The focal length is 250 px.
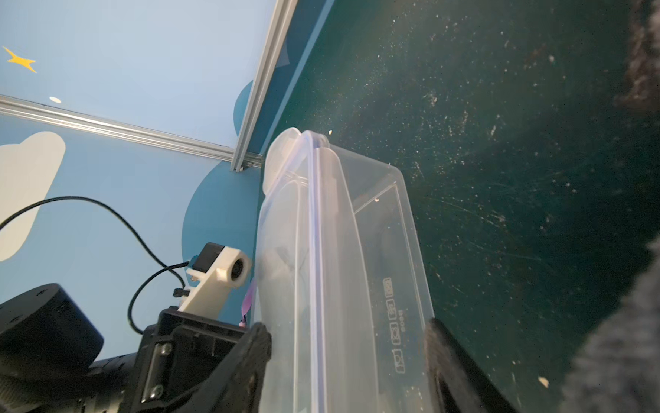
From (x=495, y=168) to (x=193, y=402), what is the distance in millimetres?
156

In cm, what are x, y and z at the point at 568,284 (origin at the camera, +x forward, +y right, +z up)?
(10.1, 9.9, -3.0)

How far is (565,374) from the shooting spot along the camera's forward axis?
10.0 cm

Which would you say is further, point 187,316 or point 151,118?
point 151,118

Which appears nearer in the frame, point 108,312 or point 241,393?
point 241,393

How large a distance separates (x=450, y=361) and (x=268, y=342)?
0.222 feet

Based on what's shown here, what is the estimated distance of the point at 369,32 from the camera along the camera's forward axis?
28.2 centimetres

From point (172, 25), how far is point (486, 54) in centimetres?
61.9

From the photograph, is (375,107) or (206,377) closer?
(206,377)

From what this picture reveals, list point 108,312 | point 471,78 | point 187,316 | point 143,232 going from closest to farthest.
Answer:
point 471,78 < point 187,316 < point 108,312 < point 143,232

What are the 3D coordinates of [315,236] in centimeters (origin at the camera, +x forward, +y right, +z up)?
(12.9, -0.7, -1.4)

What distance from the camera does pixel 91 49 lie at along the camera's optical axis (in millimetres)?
559

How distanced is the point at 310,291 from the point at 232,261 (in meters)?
0.153

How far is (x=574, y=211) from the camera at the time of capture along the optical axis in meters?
0.102

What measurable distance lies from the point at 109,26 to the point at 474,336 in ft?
2.553

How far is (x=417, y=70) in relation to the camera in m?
0.200

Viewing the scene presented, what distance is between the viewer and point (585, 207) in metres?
0.099

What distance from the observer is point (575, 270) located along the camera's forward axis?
10.0 cm

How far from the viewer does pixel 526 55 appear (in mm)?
125

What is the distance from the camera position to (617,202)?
0.298 feet

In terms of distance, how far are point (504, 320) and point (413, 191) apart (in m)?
0.094

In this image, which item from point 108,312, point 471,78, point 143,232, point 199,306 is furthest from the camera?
point 143,232

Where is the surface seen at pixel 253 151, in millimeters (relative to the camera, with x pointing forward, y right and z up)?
(846, -257, 175)
